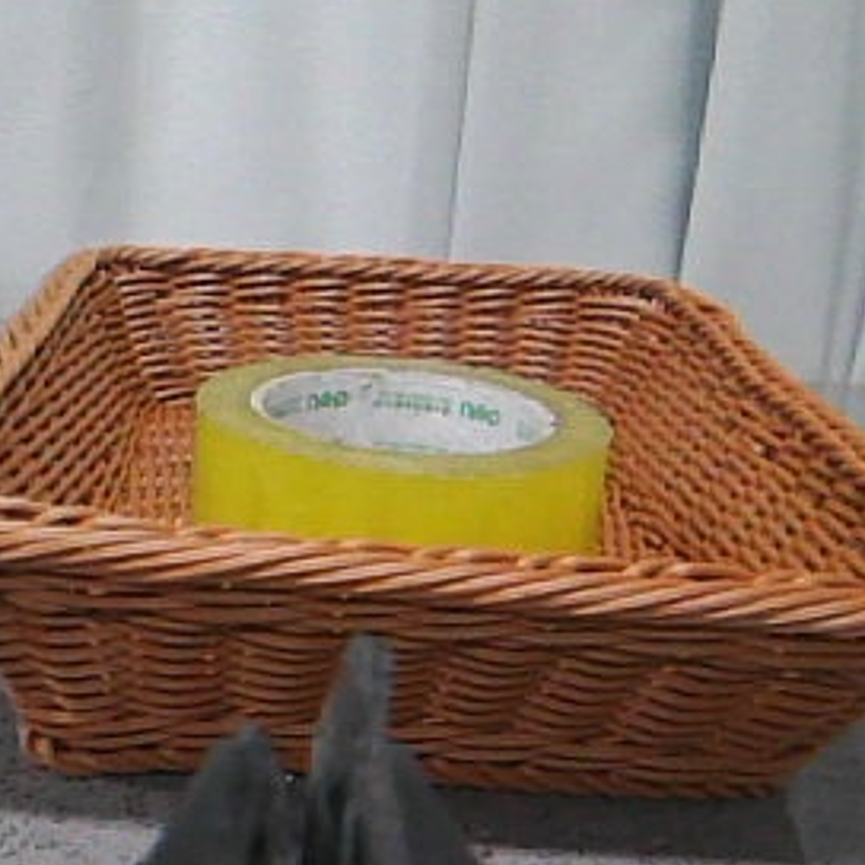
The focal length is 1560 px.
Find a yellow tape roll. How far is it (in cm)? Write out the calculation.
Pixel: (488, 481)
Edge pixels: (198, 435), (604, 466)
Apparent size = sqrt((604 - 198)^2 + (466 - 435)^2) = 407 px
Actual size ≈ 10.3 cm
Distance from the camera = focal length * actual size / apparent size = 1560 * 10.3 / 407 = 39.5 cm
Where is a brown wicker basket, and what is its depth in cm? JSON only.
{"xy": [755, 624], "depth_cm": 30.1}
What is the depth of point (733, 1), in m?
0.727
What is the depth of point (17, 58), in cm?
74.2
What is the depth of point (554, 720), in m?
0.330
